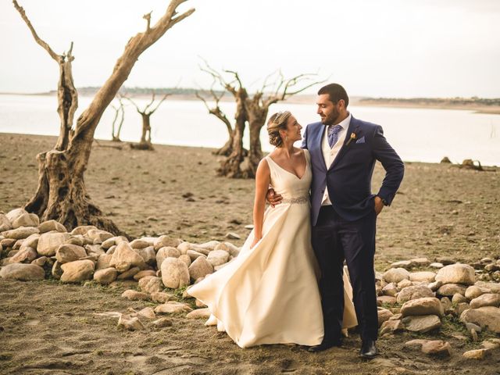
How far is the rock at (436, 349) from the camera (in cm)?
438.3
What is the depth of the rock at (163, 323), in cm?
498.8
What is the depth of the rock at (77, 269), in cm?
619.1
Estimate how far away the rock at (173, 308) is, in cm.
538.3
